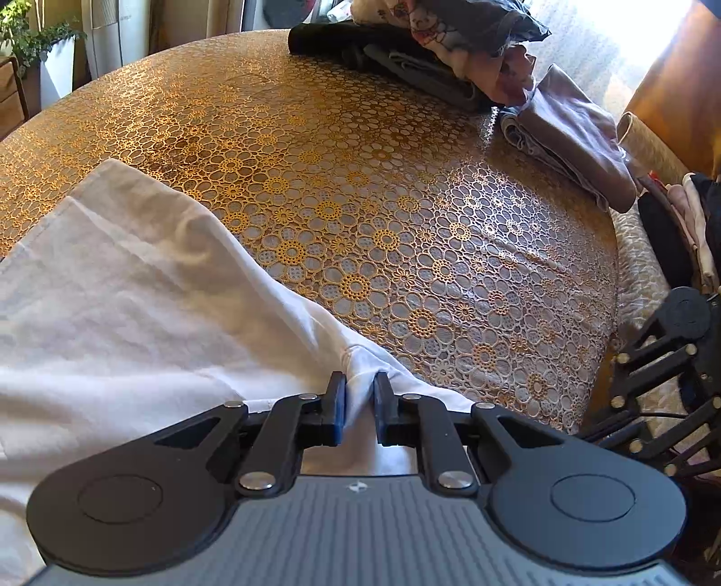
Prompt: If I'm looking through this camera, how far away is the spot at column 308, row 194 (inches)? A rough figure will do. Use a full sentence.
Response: The distance from the camera to the spot at column 308, row 194 is 9 inches.

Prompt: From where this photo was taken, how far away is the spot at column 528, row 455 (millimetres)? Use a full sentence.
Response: Along the camera's viewing axis, the spot at column 528, row 455 is 64 millimetres out.

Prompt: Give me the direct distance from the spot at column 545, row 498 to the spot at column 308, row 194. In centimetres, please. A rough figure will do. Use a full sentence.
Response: Between the spot at column 545, row 498 and the spot at column 308, row 194, the distance is 22 centimetres.

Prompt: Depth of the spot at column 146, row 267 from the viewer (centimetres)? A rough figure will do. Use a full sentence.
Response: Relative to the camera, the spot at column 146, row 267 sits at a depth of 16 centimetres.

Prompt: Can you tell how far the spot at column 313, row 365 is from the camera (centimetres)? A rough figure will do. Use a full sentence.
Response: The estimated depth of the spot at column 313, row 365 from the camera is 14 centimetres.

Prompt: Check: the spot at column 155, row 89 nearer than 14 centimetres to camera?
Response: No.

